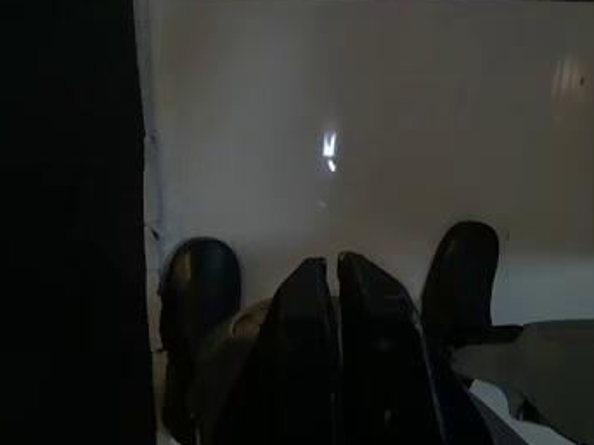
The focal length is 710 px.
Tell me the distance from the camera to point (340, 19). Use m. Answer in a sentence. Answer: The camera is 0.618 m from point (340, 19).
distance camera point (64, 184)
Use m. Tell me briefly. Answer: 0.568 m, roughly.
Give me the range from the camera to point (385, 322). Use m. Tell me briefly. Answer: 0.081 m, roughly.
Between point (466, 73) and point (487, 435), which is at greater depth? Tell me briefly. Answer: Point (466, 73).
